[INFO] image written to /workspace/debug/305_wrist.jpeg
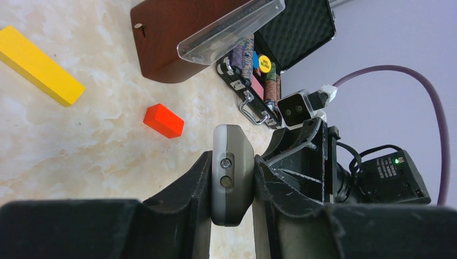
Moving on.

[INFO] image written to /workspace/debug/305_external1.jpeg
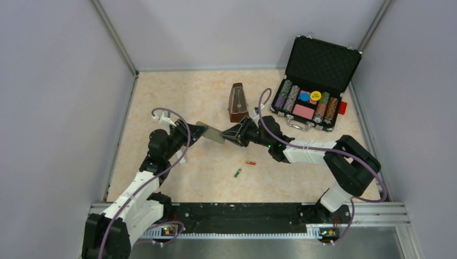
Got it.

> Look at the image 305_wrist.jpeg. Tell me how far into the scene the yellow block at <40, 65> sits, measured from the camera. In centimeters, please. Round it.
21 centimetres
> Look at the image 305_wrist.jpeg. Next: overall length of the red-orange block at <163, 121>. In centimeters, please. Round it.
6 centimetres
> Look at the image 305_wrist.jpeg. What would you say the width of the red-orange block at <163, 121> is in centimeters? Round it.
3 centimetres
